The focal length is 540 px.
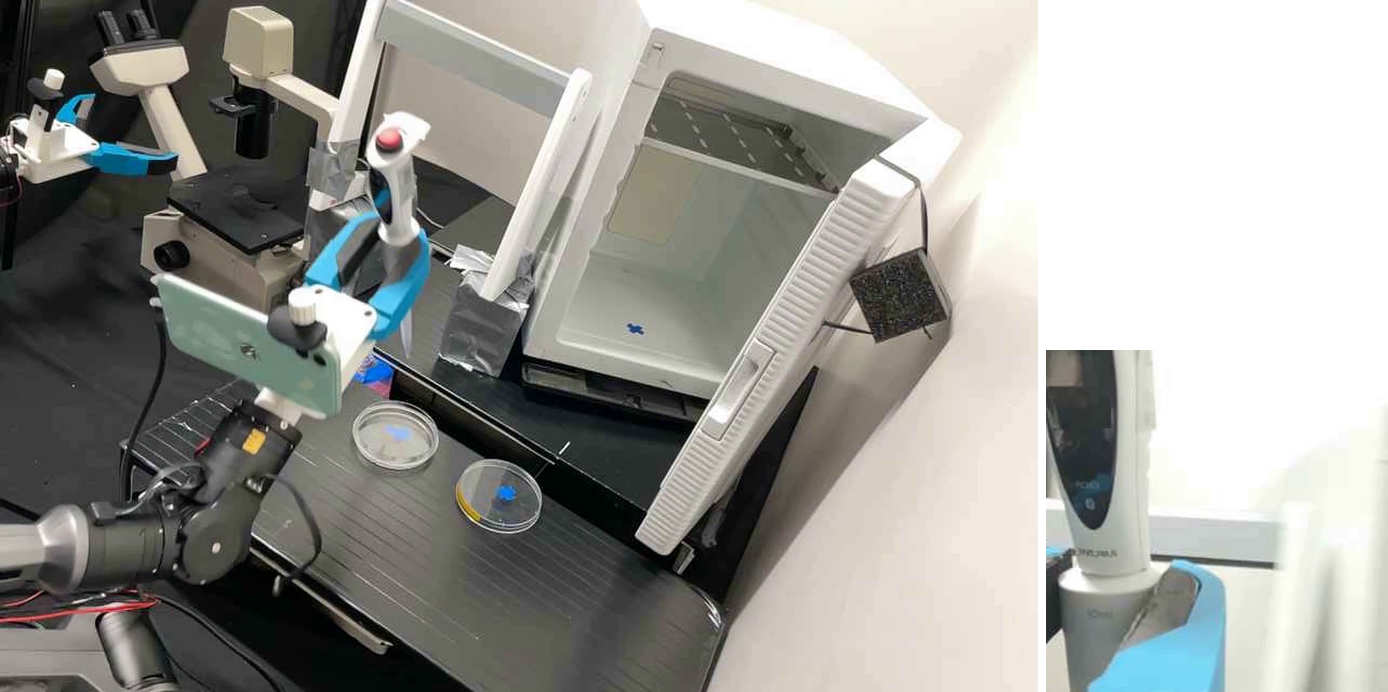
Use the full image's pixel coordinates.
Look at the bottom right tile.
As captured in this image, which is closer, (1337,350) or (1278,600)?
(1278,600)

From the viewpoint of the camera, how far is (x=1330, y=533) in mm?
499

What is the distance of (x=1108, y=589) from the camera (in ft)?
0.418

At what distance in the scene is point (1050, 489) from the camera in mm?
1471

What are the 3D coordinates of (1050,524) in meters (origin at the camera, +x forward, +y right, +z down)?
(0.527, -0.154, 0.004)

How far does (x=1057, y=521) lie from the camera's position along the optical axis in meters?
0.527

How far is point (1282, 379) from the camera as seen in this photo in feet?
3.543

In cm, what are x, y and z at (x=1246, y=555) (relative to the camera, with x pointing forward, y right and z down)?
(47.7, 2.6, 3.1)

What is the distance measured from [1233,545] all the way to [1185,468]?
86.0 cm

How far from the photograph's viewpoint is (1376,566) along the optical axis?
1.372 ft

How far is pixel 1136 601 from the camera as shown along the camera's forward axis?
0.128 metres

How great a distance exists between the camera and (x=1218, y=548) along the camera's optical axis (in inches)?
19.08

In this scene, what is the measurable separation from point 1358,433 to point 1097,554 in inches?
15.42

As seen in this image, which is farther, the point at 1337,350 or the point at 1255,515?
the point at 1337,350

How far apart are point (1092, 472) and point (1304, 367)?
38.32 inches

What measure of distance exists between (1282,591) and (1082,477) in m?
0.345

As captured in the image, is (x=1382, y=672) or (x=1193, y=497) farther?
(x=1193, y=497)

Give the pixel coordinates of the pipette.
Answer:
(1126,416)
